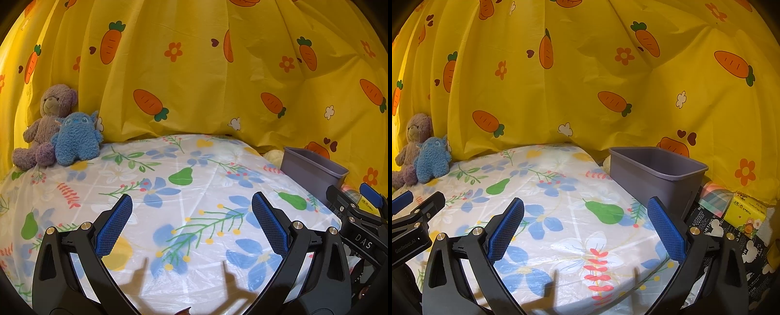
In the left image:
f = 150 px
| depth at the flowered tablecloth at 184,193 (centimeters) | 31.1 |
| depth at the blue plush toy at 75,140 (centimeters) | 36.3 |
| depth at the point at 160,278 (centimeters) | 13.8 |
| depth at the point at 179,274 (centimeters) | 14.7 |
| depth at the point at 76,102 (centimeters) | 45.5 |
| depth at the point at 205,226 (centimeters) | 23.1 |
